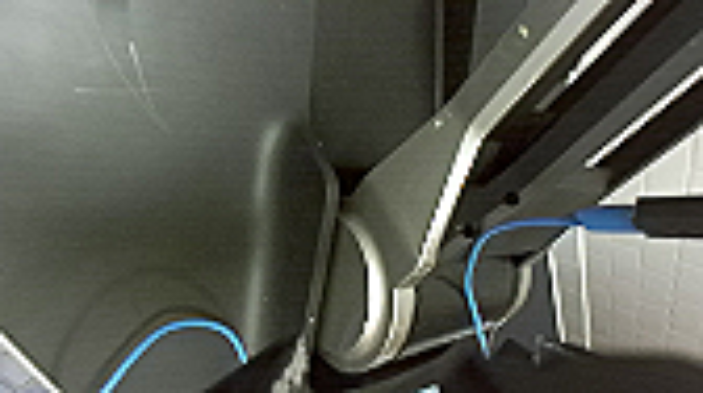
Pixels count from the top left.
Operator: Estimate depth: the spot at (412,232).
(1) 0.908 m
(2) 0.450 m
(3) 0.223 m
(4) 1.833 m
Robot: (3)
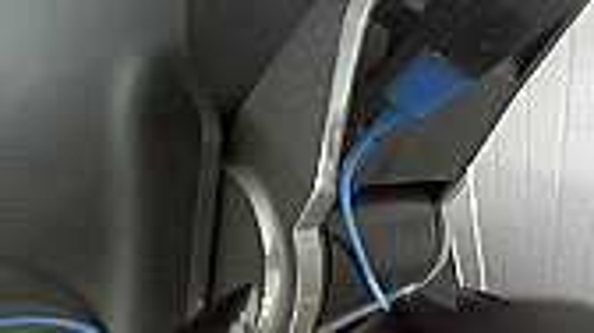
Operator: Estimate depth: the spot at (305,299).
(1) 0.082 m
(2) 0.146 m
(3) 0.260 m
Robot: (2)
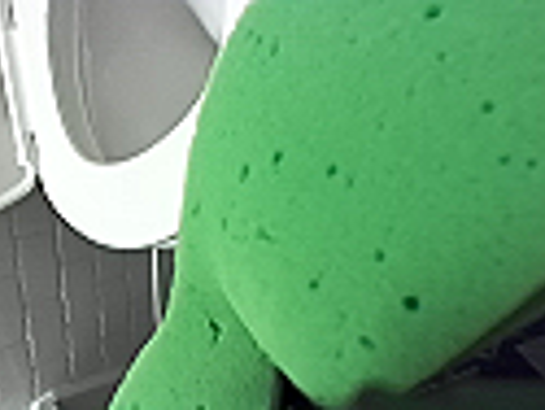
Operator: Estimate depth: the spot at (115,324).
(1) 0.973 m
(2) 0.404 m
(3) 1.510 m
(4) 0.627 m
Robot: (1)
